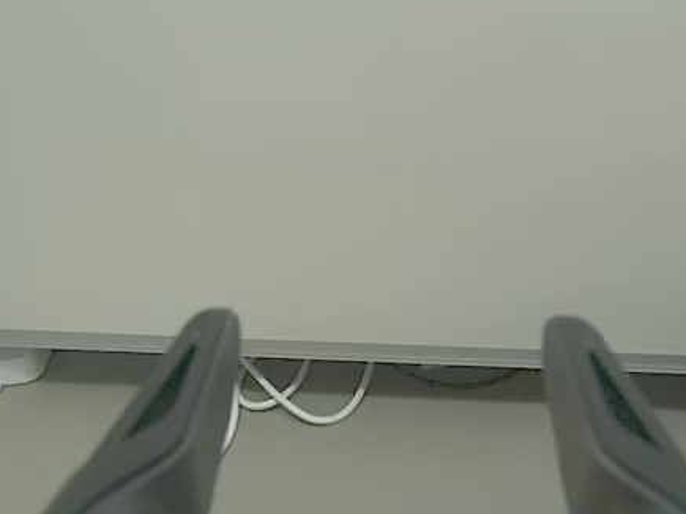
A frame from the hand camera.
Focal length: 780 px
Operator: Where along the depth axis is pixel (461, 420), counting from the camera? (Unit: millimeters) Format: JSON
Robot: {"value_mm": 684}
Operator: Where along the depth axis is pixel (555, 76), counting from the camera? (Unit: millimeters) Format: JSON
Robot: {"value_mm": 505}
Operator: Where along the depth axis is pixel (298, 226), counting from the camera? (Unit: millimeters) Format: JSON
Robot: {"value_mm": 605}
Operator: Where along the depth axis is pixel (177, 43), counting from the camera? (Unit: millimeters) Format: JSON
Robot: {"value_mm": 540}
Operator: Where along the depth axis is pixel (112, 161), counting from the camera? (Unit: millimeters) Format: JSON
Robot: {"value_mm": 602}
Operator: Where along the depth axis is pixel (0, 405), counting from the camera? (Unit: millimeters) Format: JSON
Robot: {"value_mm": 752}
